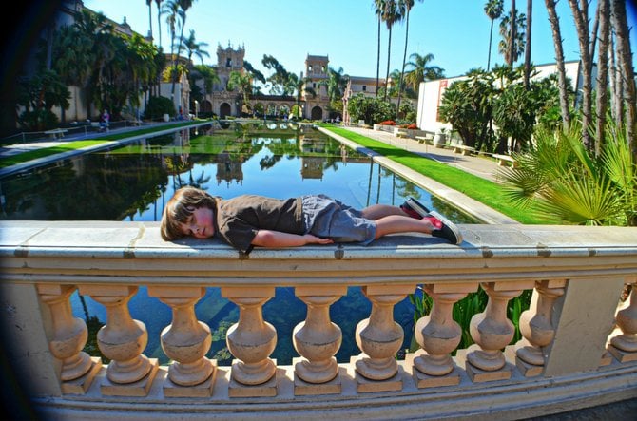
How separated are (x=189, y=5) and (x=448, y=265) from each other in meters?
63.3

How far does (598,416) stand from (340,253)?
5.58 feet

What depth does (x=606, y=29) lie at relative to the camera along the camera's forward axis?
3287 millimetres

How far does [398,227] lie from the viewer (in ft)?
6.66

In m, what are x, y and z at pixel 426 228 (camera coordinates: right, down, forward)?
(0.56, 0.09, 2.04)

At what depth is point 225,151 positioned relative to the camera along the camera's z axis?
20.0 metres

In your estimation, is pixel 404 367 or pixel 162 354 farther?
pixel 162 354

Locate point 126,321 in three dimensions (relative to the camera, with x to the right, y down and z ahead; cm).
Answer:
(-88, 51, 181)

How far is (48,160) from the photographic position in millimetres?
14906

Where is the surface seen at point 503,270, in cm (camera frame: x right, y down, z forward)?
(86, 28, 184)

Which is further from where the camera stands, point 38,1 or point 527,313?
point 527,313

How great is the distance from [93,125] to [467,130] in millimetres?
28144

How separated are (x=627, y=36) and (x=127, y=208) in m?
8.80

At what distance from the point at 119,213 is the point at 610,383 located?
849 centimetres

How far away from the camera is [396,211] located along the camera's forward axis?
234 cm

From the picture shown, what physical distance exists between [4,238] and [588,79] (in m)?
4.40

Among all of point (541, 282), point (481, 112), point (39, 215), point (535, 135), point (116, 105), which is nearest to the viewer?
point (541, 282)

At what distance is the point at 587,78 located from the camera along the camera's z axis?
362cm

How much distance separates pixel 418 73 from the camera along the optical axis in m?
62.8

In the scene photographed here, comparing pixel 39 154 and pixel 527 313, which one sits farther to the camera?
pixel 39 154

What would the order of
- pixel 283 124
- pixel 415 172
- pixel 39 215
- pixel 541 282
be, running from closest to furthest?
pixel 541 282, pixel 39 215, pixel 415 172, pixel 283 124

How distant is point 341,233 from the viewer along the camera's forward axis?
188cm

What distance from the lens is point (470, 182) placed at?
1288 centimetres
